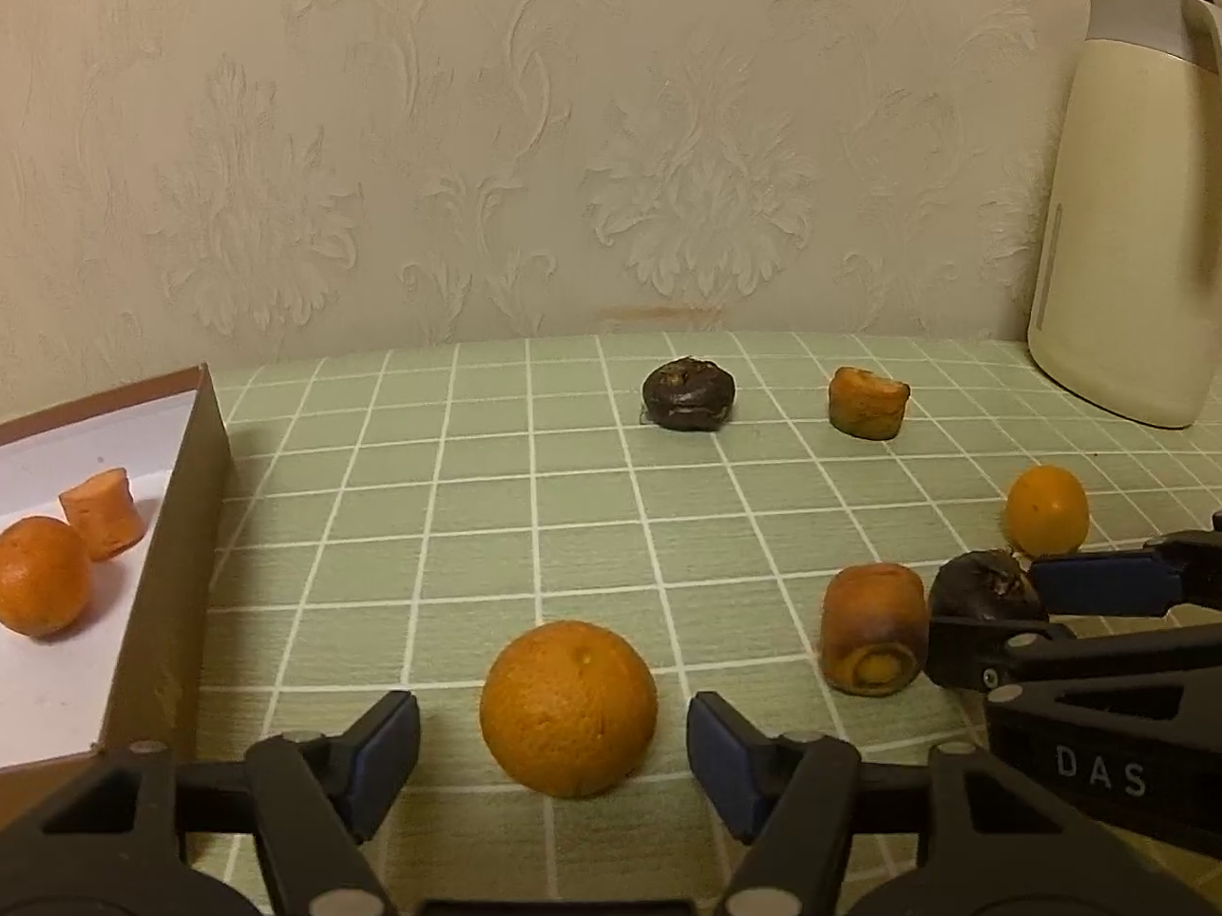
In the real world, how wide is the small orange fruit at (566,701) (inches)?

Around 1.5 in, I'd say.

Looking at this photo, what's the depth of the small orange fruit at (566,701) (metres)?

Estimated at 0.143 m.

